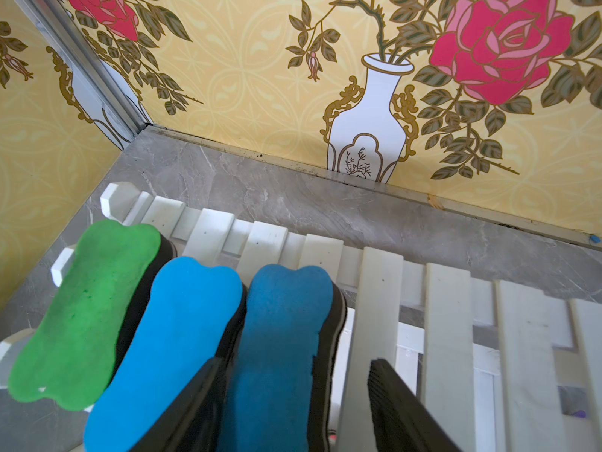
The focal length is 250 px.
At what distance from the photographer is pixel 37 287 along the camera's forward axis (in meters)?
0.420

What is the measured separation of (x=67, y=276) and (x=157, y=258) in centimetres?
3.7

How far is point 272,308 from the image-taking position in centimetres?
10.1

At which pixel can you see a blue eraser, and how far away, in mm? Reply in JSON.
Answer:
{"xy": [283, 333], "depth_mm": 96}

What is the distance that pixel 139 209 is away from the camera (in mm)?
146

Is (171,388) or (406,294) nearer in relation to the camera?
(171,388)

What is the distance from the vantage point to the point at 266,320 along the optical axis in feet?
0.323

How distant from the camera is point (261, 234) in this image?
0.138 m

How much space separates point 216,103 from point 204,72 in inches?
2.33

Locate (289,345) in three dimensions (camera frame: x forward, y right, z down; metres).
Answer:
(0.094, -0.004, 0.041)

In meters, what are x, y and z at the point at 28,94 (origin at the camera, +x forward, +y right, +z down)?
(0.413, -0.460, -0.206)

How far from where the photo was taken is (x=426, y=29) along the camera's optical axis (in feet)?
0.958

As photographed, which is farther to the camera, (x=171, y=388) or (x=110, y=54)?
(x=110, y=54)

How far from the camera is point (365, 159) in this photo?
47.8cm

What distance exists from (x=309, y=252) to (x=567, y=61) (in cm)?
35.6

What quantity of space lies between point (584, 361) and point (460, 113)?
0.330 m

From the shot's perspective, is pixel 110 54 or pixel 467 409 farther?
pixel 110 54

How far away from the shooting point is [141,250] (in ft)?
0.373
